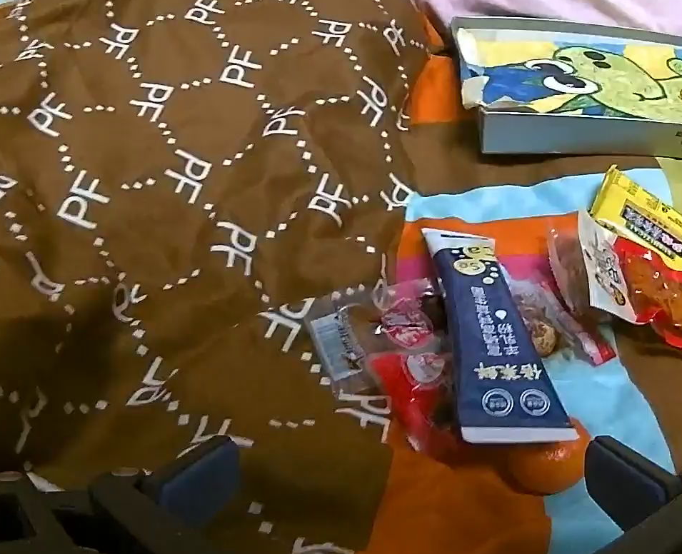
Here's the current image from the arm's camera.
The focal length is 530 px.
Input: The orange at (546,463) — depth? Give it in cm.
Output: approx. 19.7 cm
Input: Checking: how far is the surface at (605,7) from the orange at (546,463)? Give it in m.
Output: approx. 0.544 m
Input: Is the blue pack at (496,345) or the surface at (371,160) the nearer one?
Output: the blue pack at (496,345)
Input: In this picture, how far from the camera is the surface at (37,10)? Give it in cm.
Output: approx. 33.5 cm
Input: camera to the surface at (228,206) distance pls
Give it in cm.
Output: approx. 32.4 cm
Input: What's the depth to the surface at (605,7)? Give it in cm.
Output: approx. 50.6 cm
